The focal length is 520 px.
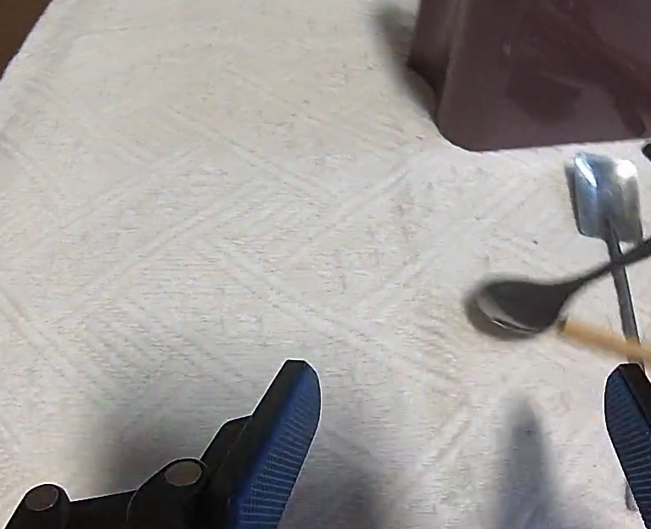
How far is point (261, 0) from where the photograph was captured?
28.4cm

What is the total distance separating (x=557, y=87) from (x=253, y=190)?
5.13 inches

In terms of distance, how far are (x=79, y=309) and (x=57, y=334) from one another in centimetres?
1.2

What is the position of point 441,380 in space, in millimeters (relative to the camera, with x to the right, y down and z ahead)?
(36, 37, 160)

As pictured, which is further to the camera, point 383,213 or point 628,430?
point 383,213

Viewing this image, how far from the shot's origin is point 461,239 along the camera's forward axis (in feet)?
0.62

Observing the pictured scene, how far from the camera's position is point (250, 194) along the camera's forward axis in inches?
7.87

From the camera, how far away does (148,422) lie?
0.495 ft

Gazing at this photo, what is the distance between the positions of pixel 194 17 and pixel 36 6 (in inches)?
9.51

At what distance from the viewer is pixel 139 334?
0.17 m

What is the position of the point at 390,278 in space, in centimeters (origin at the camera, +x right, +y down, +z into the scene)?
(2.2, 0.5, 18.1)

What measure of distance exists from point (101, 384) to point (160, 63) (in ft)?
0.54

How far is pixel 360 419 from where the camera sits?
15.3cm

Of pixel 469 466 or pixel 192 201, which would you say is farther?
pixel 192 201

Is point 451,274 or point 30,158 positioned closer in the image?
point 451,274

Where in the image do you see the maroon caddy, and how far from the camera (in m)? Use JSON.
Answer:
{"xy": [592, 37], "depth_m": 0.169}

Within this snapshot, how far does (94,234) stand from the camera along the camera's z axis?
0.616 ft

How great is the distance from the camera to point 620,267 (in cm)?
18.4
